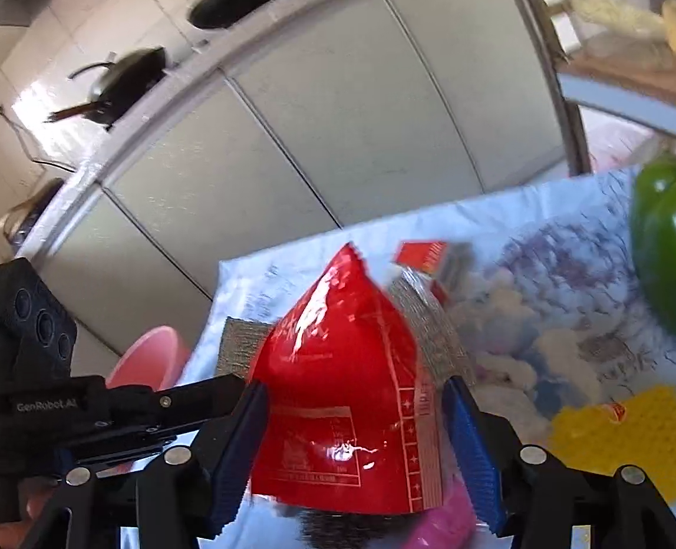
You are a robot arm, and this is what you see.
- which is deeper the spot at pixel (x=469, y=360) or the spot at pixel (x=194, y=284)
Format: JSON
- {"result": "spot at pixel (x=194, y=284)"}
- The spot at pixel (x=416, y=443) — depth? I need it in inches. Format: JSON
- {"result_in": 4.3}
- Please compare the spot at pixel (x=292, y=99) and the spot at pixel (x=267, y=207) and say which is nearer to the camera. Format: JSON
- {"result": "spot at pixel (x=292, y=99)"}
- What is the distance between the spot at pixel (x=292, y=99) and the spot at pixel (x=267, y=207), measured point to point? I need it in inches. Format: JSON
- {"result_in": 10.3}
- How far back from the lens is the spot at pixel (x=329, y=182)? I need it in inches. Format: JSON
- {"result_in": 33.7}
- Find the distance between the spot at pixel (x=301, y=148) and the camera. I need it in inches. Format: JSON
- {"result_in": 31.5}
